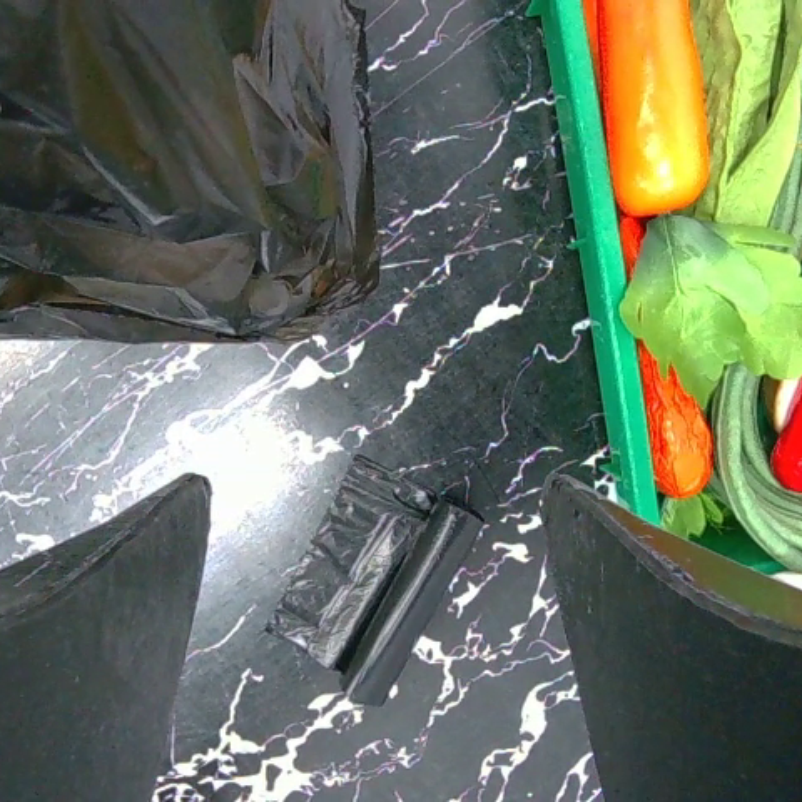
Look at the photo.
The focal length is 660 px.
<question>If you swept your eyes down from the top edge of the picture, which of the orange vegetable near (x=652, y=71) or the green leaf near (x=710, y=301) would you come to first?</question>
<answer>the orange vegetable</answer>
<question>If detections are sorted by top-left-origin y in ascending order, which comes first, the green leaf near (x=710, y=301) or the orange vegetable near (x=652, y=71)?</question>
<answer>the orange vegetable</answer>
